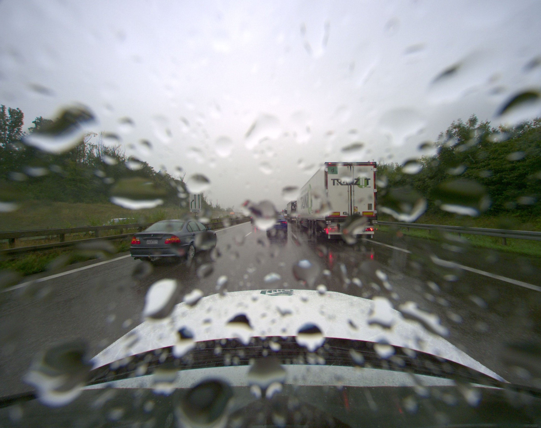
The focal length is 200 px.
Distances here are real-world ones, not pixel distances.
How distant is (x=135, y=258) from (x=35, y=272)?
2.90 meters

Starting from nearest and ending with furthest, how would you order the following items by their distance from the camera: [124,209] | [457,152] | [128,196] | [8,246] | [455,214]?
[8,246]
[457,152]
[455,214]
[124,209]
[128,196]

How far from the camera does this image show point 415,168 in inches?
831

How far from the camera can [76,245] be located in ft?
23.7

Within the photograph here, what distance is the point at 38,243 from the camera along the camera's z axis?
7.10 m

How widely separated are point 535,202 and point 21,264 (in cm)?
2072

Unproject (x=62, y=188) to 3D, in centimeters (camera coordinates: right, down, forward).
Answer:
(-5304, -606, 5080)

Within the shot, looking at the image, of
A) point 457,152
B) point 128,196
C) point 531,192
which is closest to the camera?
point 531,192

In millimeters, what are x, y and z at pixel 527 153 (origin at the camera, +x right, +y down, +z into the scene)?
(13255, -3058, 10611)

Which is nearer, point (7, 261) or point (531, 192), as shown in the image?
point (7, 261)

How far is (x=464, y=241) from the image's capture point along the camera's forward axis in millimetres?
9632

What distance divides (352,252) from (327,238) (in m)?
2.35

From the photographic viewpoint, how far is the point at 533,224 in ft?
33.7

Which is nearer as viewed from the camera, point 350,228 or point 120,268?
point 120,268

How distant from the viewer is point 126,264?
5503 millimetres

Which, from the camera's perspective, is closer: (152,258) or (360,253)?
(152,258)

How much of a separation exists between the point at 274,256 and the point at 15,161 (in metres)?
85.7

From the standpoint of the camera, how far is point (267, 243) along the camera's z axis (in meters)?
15.8

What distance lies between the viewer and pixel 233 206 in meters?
21.6

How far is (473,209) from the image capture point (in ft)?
44.9

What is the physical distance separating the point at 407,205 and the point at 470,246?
9.47 meters

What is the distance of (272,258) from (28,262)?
12.2 metres

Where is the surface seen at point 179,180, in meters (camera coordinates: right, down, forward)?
(-9.41, -3.19, 20.05)
